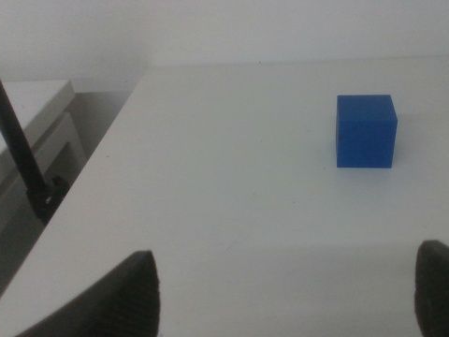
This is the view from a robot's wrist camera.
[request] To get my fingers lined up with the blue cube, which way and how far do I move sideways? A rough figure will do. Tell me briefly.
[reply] 7 cm right, roughly.
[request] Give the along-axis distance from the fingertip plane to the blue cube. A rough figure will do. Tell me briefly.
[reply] Estimated 24 cm.
